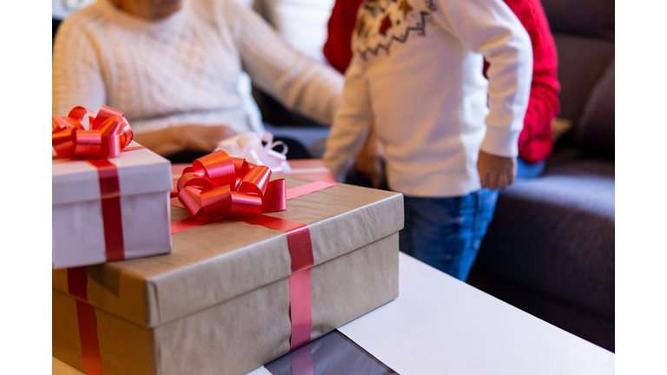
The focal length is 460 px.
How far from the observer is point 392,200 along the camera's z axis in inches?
20.0

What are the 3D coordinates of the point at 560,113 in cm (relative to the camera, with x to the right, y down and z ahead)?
(69, -22, 140)

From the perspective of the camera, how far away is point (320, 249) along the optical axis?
0.44m

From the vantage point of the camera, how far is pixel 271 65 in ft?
4.15

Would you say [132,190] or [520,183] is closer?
[132,190]

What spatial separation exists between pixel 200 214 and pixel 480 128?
0.57 meters

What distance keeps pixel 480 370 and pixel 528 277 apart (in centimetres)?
67

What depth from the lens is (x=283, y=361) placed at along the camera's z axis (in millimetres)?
435

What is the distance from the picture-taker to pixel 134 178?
357 mm

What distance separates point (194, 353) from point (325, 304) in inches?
5.5

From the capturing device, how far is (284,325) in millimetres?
432

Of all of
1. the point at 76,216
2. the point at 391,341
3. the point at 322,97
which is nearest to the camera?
the point at 76,216

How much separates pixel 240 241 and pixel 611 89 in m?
1.20

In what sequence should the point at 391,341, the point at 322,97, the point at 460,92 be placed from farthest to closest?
1. the point at 322,97
2. the point at 460,92
3. the point at 391,341

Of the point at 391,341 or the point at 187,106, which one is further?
the point at 187,106

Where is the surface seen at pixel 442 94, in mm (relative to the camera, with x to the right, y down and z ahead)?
(188, -161, 803)

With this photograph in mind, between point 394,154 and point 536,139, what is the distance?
0.46m

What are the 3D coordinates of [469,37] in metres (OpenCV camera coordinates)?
(0.21, -0.23, 0.71)

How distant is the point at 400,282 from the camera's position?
23.1 inches

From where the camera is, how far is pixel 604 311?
89 cm

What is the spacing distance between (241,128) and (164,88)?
0.71 ft

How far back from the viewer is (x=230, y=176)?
19.3 inches

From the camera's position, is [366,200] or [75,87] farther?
[75,87]
